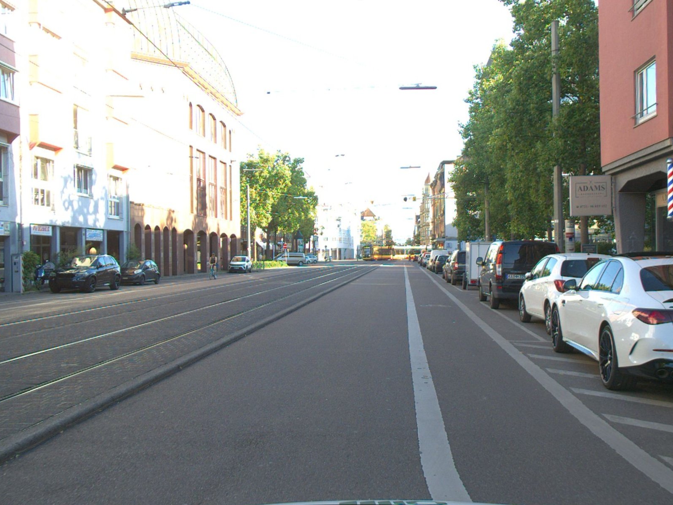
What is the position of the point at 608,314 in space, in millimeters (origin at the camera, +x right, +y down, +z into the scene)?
(3217, 693, 7951)

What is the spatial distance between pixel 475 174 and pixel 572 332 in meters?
43.4

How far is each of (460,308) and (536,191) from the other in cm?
1629

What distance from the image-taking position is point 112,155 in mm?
41175

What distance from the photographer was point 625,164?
67.7 ft

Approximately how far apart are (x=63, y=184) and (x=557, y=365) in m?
32.2

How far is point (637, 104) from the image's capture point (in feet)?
63.8

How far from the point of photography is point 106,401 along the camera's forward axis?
676cm

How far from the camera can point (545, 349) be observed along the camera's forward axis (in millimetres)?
10604

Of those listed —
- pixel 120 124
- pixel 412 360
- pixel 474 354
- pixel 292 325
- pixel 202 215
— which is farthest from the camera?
pixel 202 215

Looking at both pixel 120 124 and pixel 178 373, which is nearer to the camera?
pixel 178 373

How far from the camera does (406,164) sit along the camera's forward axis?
55.6m

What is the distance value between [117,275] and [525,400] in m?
31.9

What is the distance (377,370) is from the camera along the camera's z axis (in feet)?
29.2

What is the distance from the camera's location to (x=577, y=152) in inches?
1111

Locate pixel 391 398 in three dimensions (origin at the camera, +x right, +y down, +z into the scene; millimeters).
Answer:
(587, 1477, 7196)

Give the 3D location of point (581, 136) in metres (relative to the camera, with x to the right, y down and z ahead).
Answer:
(11.33, -5.11, 30.97)

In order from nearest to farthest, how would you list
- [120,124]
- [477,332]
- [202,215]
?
[477,332]
[120,124]
[202,215]

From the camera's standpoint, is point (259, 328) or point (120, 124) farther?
point (120, 124)

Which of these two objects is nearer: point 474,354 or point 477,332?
point 474,354

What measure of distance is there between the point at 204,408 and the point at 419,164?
49947 mm

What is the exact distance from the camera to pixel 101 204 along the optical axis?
40.4 metres

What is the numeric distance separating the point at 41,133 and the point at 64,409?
29745 mm
